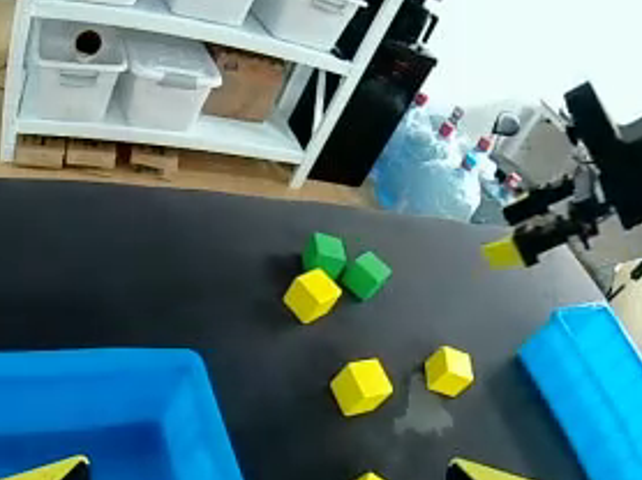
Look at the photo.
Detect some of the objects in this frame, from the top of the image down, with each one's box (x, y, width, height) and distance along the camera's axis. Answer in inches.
white plastic bin: [23, 21, 104, 101], 50.2 in
white plastic bin: [118, 32, 104, 100], 54.3 in
cardboard box: [203, 46, 83, 76], 64.7 in
clear plastic water bottle: [369, 92, 65, 118], 76.8 in
green cube: [303, 233, 43, 46], 17.0 in
green cube: [342, 252, 51, 48], 17.2 in
yellow cube: [284, 268, 58, 55], 15.3 in
yellow cube: [425, 346, 48, 51], 15.4 in
yellow cube: [330, 358, 63, 57], 13.5 in

